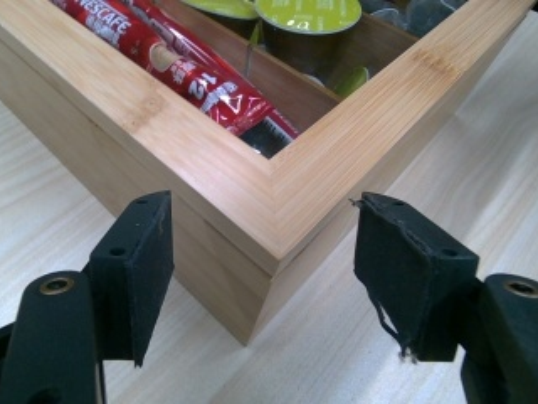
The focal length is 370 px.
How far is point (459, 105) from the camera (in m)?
0.25
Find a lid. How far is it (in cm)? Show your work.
Position in the image: (315, 17)
Edge pixels: (263, 16), (358, 16)
Apparent size = 358 − 263 = 95 px
True size ≈ 4.7 cm
Distance from the camera = focal length × true size / apparent size = 370 × 4.7 / 95 = 18.3 cm
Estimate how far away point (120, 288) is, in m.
0.07
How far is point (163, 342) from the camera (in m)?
0.16
